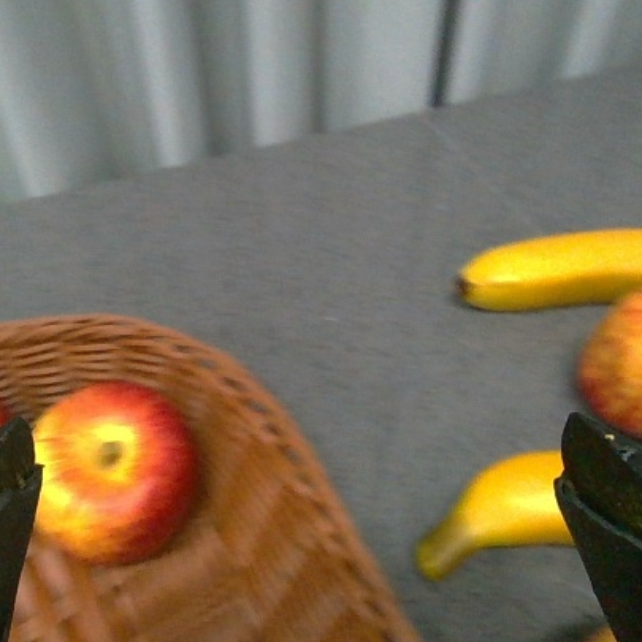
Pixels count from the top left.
Input: Give me the side offset to the banana located at x=574, y=267, measured from the fingertips. No need to be exact.
Output: 190 mm to the right.
